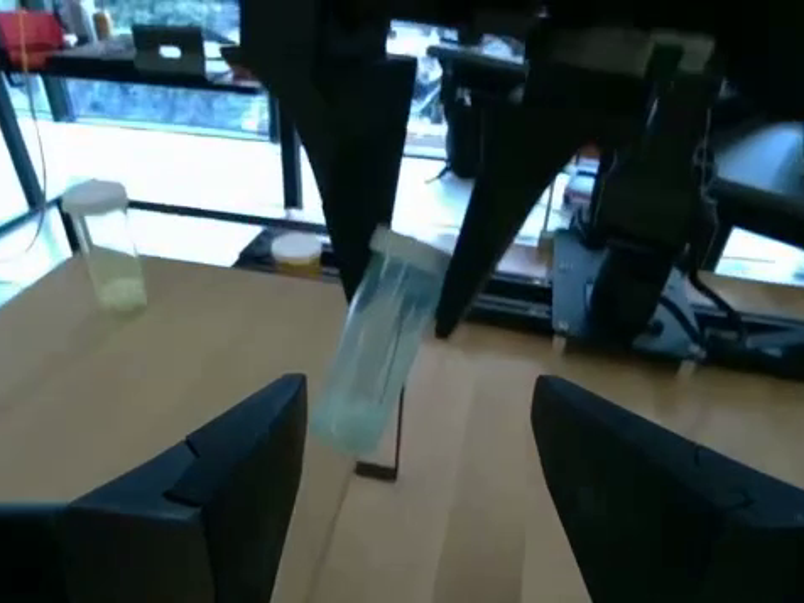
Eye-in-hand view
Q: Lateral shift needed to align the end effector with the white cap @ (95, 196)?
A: Something like 13.1 cm to the left.
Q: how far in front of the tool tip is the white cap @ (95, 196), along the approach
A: The white cap @ (95, 196) is 14.5 cm ahead.
